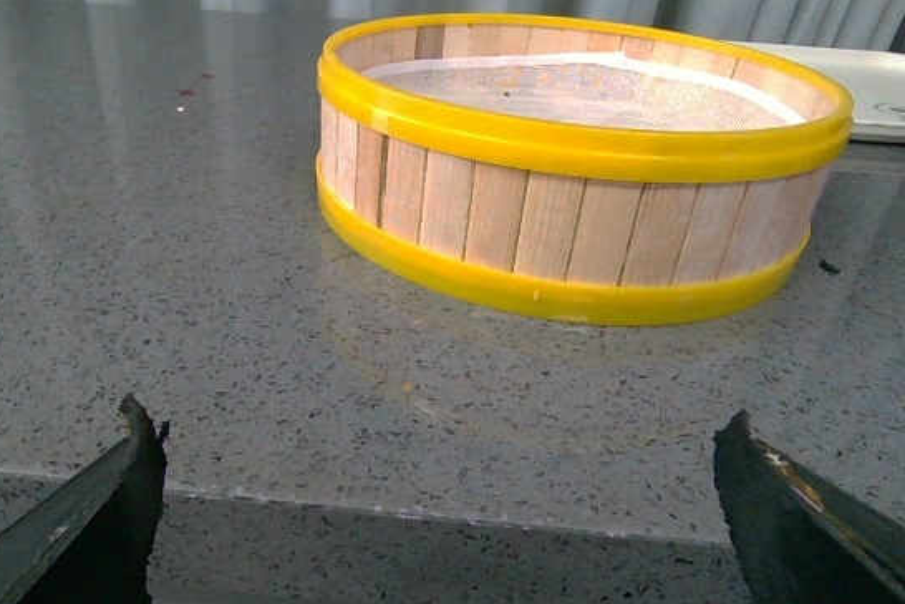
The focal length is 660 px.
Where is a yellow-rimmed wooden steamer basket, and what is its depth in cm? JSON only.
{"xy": [527, 214], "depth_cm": 21.5}
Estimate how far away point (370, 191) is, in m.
0.248
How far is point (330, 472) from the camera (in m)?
0.170
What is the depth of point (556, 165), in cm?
20.3
